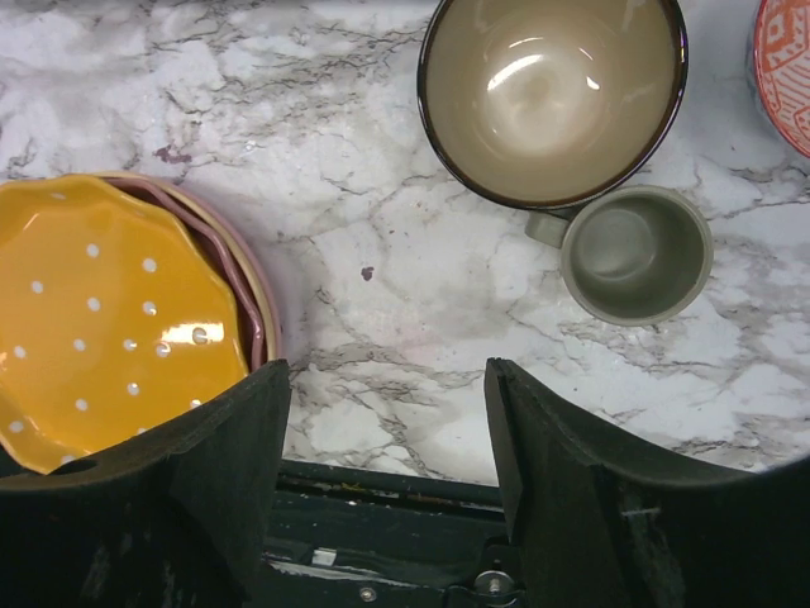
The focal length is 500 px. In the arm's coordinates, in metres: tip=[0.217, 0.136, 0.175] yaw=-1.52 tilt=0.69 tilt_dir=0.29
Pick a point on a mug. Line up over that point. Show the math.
Mug: at (637, 252)
Where the gripper would land: (450, 286)
Error right in the picture ≈ 0.104 m
Error up in the picture ≈ 0.022 m
Picture right, in the arm's axes = (cos(yaw), sin(yaw)) = (cos(-1.52), sin(-1.52)) = (0.051, -0.999)
Picture up, in the arm's axes = (-sin(yaw), cos(yaw)) = (0.999, 0.051)
Move = error right × picture right + error up × picture up = 0.104 × (0.051, -0.999) + 0.022 × (0.999, 0.051) = (0.027, -0.103) m
New position = tip + move = (0.217, 0.136) + (0.027, -0.103) = (0.244, 0.033) m
Distance to move = √(0.027² + (-0.103)²) = 0.106 m
Lined up to begin with (within 0.02 m)? 0.106 ≥ 0.02, so no
